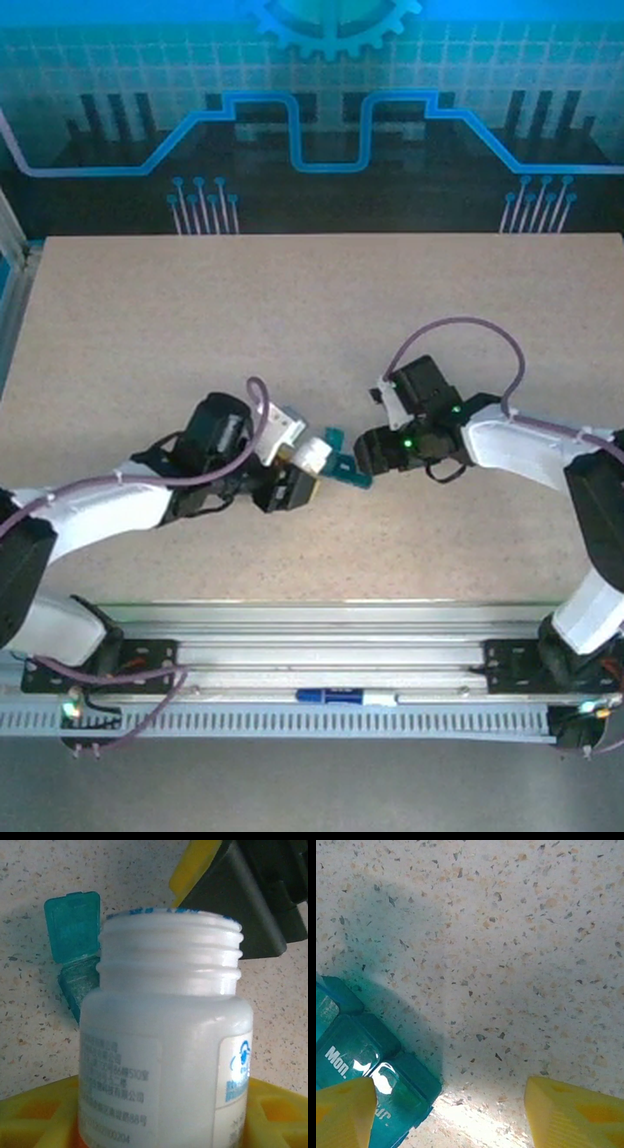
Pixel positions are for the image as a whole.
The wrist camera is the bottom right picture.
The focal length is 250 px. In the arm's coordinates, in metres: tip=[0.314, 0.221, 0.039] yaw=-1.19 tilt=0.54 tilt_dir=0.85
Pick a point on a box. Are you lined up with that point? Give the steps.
Box: at (349, 1052)
Where the gripper would land: (465, 1068)
Error right in the picture ~ -0.049 m
Error up in the picture ~ 0.010 m
Picture right, in the arm's axes = (cos(yaw), sin(yaw)) = (cos(-1.19), sin(-1.19)) = (0.372, -0.928)
Picture up, in the arm's axes = (-sin(yaw), cos(yaw)) = (0.928, 0.372)
Move = error right * picture right + error up * picture up = -0.049 * (0.372, -0.928) + 0.010 * (0.928, 0.372) = (-0.009, 0.049) m
Target = tip + move = (0.314, 0.221) + (-0.009, 0.049) = (0.305, 0.270) m
Length of the move = sqrt((-0.009)**2 + 0.049**2) = 0.050 m
Lined up (within 0.02 m)? 0.050 >= 0.02, so no
